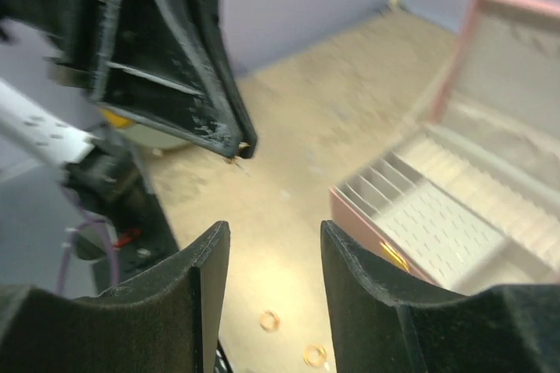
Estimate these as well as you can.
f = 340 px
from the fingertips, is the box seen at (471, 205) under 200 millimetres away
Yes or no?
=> No
